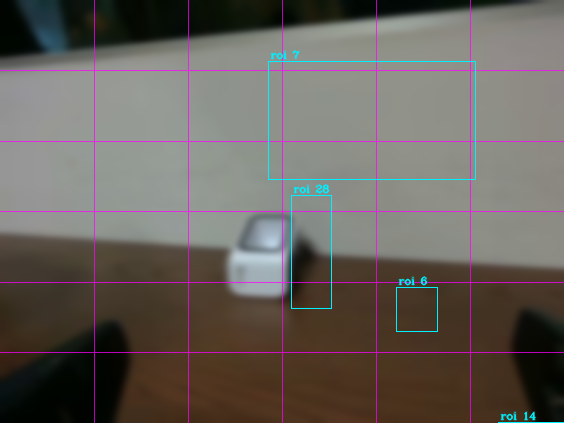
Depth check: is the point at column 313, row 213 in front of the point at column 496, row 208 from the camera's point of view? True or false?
False
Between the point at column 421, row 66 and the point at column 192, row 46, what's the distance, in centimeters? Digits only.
36.9
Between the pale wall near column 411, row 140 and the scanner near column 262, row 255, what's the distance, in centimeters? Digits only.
28.2
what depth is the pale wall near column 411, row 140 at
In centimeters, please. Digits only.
56.7
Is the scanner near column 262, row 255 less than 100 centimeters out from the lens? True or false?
True
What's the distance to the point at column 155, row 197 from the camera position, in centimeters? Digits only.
75.9
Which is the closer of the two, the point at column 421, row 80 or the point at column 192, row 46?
point at column 421, row 80
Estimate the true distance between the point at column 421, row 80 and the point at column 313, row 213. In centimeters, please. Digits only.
27.2
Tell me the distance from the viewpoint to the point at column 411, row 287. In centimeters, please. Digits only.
54.4
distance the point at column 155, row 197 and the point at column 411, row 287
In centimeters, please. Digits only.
50.3
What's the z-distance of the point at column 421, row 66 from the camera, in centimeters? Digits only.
53.1
